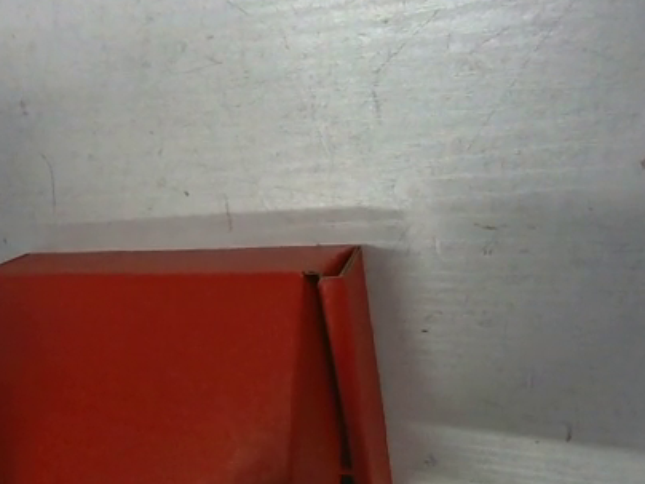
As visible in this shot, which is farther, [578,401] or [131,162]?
[131,162]

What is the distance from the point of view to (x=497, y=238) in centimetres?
14.9

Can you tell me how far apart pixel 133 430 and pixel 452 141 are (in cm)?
10.4

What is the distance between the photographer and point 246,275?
0.142 m

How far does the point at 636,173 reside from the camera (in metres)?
0.133

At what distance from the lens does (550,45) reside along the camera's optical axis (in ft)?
0.434

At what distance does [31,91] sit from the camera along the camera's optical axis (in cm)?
18.9

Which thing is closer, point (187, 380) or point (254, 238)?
point (187, 380)

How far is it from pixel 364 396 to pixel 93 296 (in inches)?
2.94

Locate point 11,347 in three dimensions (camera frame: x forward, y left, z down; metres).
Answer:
(0.172, 0.090, 0.030)

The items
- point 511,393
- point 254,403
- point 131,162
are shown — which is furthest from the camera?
point 131,162

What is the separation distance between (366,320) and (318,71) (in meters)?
0.063

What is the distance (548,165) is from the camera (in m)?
0.139

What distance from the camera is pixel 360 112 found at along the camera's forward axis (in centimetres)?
15.2

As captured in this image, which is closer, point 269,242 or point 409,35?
point 409,35

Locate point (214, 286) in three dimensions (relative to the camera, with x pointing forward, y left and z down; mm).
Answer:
(145, 25, 10)

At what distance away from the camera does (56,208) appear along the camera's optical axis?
0.202 metres

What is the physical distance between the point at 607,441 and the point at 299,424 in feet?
0.247

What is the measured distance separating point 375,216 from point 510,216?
0.103ft

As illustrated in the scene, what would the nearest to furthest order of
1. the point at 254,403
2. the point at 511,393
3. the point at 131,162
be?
the point at 254,403
the point at 511,393
the point at 131,162

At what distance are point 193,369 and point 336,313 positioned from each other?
3.6 centimetres

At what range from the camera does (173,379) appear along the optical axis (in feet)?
0.485

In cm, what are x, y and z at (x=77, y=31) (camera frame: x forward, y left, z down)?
(17.5, 6.9, -6.0)
